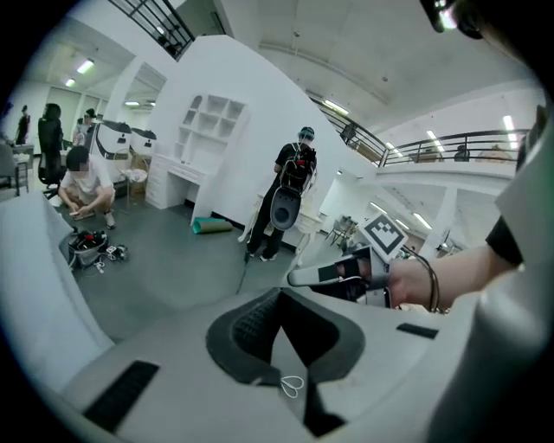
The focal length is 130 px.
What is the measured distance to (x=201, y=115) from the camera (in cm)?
150.5

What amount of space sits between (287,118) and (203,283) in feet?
7.929

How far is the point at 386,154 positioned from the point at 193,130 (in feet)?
16.735

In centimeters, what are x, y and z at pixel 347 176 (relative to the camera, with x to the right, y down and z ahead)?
(258.0, -170.4, 436.9)

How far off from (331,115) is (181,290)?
188.07 inches

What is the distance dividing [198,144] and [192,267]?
1925 mm

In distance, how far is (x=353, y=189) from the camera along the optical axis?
14.878 feet

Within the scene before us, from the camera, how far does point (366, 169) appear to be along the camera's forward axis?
11.092ft

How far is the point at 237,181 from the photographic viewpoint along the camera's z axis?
1.991 meters

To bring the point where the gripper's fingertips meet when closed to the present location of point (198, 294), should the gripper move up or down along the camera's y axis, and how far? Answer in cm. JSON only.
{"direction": "down", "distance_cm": 51.9}

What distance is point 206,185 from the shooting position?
1.603 metres

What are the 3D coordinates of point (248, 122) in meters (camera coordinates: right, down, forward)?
(-0.458, -1.564, 1.709)

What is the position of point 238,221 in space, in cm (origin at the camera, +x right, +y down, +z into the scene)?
(-69.1, -2.5, 220.1)

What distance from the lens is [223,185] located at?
2004 millimetres

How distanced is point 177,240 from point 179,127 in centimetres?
178.1

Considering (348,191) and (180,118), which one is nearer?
(180,118)

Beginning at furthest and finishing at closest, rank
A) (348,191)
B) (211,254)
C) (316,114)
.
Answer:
1. (348,191)
2. (316,114)
3. (211,254)

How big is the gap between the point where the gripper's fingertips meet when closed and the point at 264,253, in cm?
163.1

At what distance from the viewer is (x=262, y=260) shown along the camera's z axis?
5.538ft

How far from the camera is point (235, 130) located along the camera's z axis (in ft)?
5.213

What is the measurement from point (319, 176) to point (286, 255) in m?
1.403

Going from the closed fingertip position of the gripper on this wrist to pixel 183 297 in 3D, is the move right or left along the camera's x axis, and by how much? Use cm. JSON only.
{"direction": "left", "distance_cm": 71.7}

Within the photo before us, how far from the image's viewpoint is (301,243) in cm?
224.6

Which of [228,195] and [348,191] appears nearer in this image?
[228,195]

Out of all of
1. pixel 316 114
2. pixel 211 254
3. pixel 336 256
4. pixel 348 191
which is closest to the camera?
pixel 211 254

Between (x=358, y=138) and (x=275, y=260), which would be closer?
(x=275, y=260)

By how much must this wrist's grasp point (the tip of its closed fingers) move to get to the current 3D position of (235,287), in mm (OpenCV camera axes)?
(-401, 553, 993)
